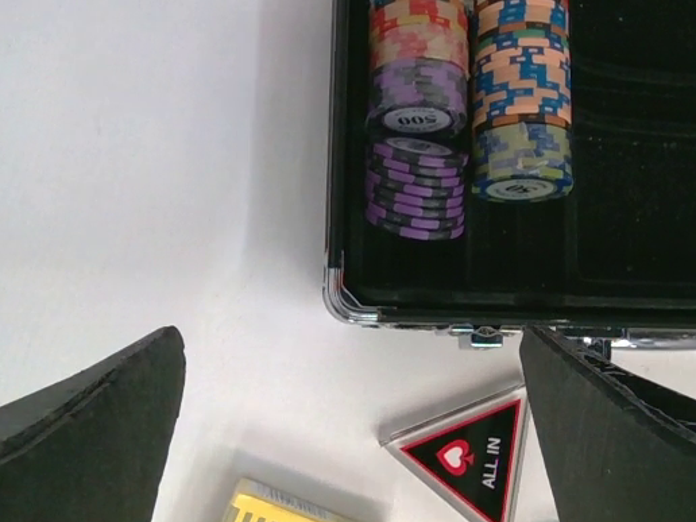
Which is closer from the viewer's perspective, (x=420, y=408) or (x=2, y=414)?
(x=2, y=414)

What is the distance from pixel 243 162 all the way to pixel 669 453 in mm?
205

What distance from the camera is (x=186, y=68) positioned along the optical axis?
0.822 ft

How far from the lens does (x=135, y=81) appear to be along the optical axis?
24.7 cm

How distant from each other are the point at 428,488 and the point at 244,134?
170 mm

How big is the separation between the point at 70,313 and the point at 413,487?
0.516 ft

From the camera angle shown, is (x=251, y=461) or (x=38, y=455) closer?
(x=38, y=455)

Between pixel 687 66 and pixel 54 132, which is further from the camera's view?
pixel 687 66

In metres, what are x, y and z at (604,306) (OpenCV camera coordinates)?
(0.101, 0.018, 0.224)

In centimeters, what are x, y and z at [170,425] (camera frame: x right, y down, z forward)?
(-4.2, 3.9, 13.8)

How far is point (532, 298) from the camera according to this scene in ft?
0.73

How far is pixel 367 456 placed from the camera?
24.1 cm

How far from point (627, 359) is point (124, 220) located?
0.23 meters

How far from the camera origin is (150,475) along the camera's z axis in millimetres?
124

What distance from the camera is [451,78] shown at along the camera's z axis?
21.8 cm

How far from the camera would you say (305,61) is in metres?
0.26

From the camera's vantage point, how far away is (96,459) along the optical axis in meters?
0.10

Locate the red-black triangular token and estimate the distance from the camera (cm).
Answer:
(470,456), 24.1 cm
